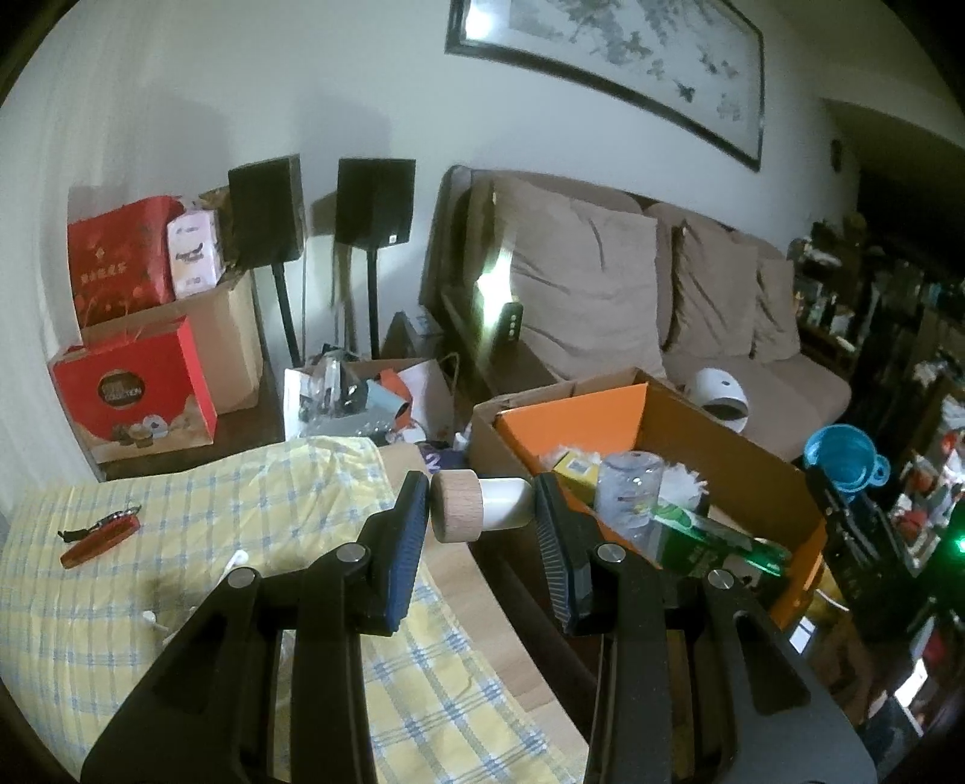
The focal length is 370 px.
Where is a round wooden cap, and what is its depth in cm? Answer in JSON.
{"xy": [453, 491], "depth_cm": 11.1}
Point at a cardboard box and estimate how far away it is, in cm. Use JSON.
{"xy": [762, 491], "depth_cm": 31.5}
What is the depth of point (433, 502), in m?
0.118
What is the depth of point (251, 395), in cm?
68.5
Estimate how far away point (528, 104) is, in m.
0.899
